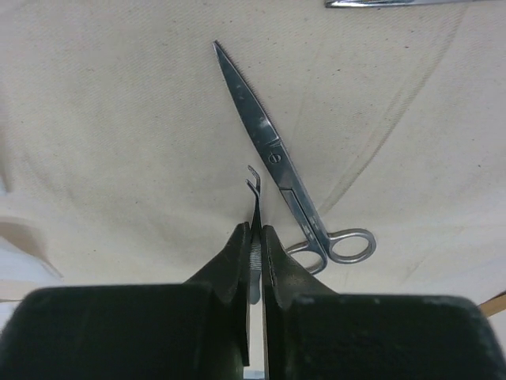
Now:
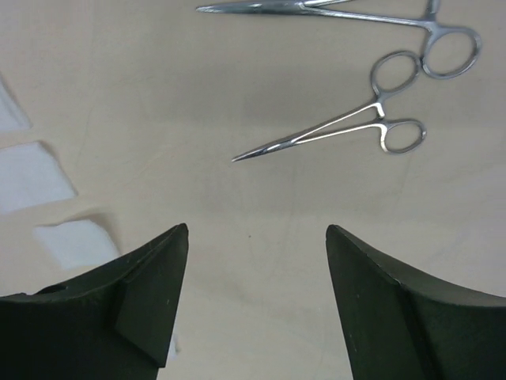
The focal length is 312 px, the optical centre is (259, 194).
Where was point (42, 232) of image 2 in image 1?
out of view
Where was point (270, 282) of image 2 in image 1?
hidden
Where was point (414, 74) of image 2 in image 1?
out of view
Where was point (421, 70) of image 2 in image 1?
out of view
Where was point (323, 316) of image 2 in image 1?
hidden
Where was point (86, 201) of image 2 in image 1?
out of view
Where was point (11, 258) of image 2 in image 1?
out of view
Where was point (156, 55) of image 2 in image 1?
out of view
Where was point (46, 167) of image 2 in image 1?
out of view
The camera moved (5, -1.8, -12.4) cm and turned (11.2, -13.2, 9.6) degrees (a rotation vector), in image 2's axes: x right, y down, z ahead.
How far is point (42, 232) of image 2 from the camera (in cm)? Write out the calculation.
Match in image 1: out of view, so can't triangulate
Depth ≈ 25.6 cm
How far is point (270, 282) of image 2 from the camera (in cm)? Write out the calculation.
Match in image 1: hidden, so can't triangulate
Depth ≈ 27.9 cm
